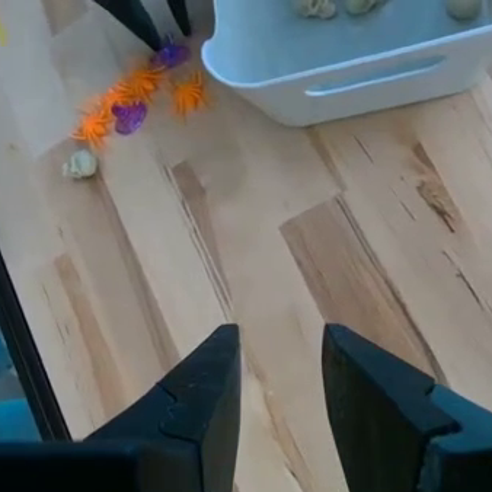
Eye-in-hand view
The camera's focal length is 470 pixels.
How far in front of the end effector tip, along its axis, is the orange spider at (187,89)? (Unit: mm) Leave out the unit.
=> 211
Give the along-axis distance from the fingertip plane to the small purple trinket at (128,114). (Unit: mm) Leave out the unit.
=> 217
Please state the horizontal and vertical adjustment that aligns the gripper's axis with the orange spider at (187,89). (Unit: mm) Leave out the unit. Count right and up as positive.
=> [-45, 54]
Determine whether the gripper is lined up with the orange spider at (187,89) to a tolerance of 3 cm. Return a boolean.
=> false
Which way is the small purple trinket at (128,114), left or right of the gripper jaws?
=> left
